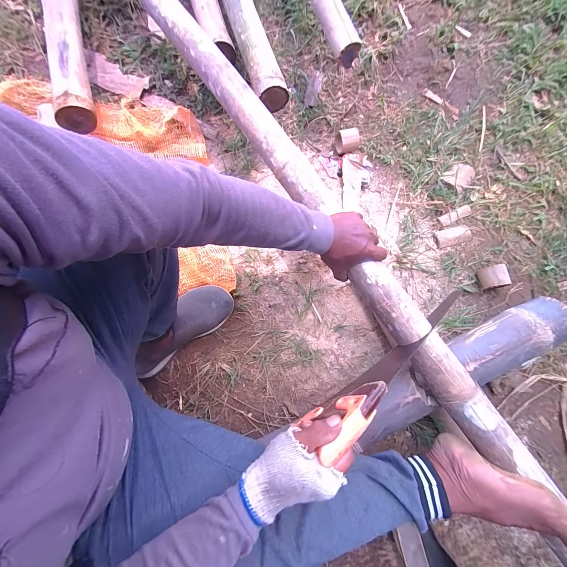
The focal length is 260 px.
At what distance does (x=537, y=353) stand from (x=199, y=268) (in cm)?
72.4

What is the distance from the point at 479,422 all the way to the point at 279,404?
376mm

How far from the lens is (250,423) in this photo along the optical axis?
592 millimetres

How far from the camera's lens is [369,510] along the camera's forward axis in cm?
40.5

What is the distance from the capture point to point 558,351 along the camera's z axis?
67.1 centimetres

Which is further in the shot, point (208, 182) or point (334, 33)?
point (334, 33)

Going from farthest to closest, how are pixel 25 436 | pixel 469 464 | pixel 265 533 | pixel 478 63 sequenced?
pixel 478 63
pixel 469 464
pixel 265 533
pixel 25 436

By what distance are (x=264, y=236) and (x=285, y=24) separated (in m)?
0.838

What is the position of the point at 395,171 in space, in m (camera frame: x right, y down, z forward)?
(0.336, -0.337, 0.780)

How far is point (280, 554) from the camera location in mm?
354

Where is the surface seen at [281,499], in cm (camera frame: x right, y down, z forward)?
(-0.2, 24.6, 29.6)

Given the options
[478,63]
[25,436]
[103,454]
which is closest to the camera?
[25,436]

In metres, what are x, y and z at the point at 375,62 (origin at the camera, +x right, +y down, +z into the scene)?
(0.288, -0.690, 0.811)

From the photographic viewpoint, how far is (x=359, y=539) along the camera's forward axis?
1.306 feet

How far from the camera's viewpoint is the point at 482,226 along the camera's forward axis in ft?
2.455

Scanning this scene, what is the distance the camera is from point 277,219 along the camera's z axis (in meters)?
0.356

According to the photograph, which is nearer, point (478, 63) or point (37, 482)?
point (37, 482)

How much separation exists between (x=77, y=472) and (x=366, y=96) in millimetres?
1038

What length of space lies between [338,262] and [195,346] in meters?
0.401

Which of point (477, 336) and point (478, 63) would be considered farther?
point (478, 63)

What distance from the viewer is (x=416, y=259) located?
2.324 feet

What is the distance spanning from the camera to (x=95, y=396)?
26.2 cm

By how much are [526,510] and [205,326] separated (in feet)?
1.995
